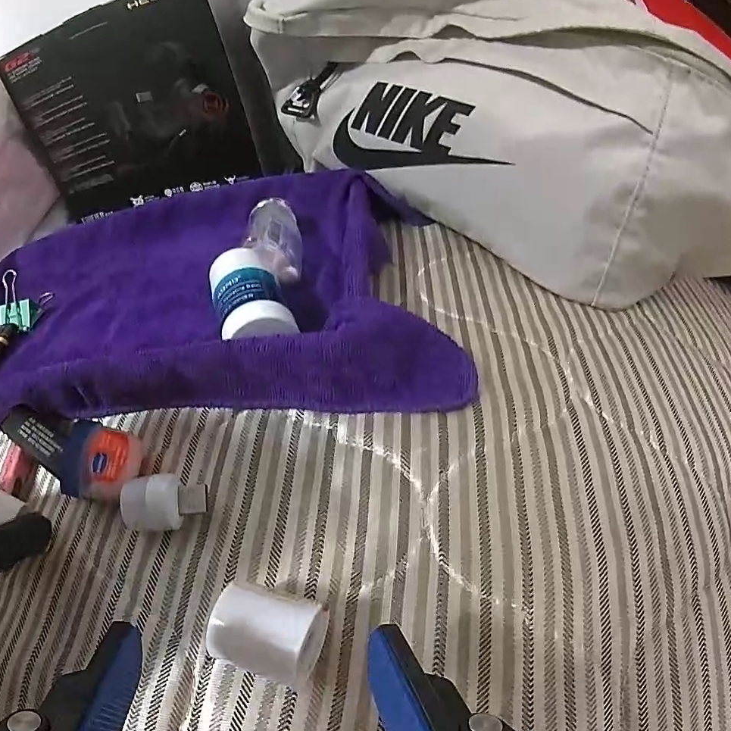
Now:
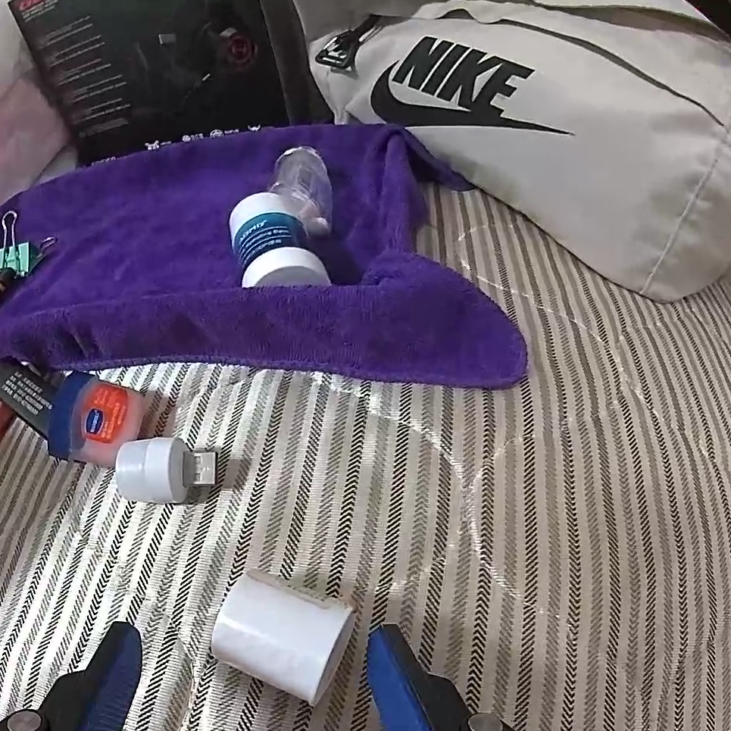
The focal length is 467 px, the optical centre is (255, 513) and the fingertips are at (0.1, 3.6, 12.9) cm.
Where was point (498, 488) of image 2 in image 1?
[453, 498]
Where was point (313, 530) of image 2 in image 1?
[292, 545]
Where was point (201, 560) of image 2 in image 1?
[197, 577]
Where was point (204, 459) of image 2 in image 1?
[197, 491]
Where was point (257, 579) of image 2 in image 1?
[245, 588]
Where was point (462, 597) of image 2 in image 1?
[423, 594]
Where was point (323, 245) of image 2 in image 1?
[293, 292]
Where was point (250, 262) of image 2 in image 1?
[227, 315]
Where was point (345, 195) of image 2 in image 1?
[314, 241]
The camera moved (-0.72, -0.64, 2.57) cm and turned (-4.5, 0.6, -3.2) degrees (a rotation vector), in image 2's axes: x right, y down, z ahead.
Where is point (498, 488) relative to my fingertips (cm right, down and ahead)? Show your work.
Match in image 1: (453, 498)
Lens distortion: too large to triangulate
Estimated depth ≈ 14.2 cm
Right of the camera ≈ 8.2 cm
Down from the camera ≈ -0.8 cm
Offset = (right, down, depth) - fingertips = (8.2, -0.8, 14.2) - (0.1, 3.6, 12.9) = (8.1, -4.4, 1.3) cm
Is that point where the fingertips would close? no
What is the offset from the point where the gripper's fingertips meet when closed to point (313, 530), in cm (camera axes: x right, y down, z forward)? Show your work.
Match in image 1: (292, 545)
Lens distortion: small
Corrected for the turn = (292, 545) rotated by (4.5, -0.6, 3.2) degrees = (286, 510)
Disparity in x = 286 - 313 = -27 px
Pixels from centre = 286 - 255 = 31 px
Depth = (focal length × move right - pixels from centre × move ahead) / disparity = (467 × (-0.72) - 31 × 2.57) / (-27) = (-336.24 - 79.67) / (-27) = -415.91 / (-27) = 15.4 cm
Right of the camera = (x - centre x) × depth / focal length = (313 - 255) × 15.4 / 467 = 1.9 cm
Down from the camera = (y - centre y) × depth / focal length = (530 - 513) × 15.4 / 467 = 0.6 cm
Offset = (right, down, depth) - fingertips = (1.9, 0.6, 15.4) - (0.1, 3.6, 12.9) = (1.8, -3.0, 2.5) cm
Is that point where the fingertips would close? no
